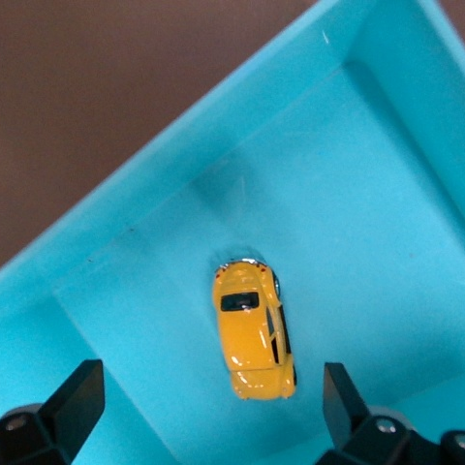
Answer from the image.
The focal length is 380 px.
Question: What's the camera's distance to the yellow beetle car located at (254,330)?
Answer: Approx. 23.7 cm

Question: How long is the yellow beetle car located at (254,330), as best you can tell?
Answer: Approx. 9.8 cm

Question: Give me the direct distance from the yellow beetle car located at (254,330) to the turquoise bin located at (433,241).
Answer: Approx. 13.0 cm

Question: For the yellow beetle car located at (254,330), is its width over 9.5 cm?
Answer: No

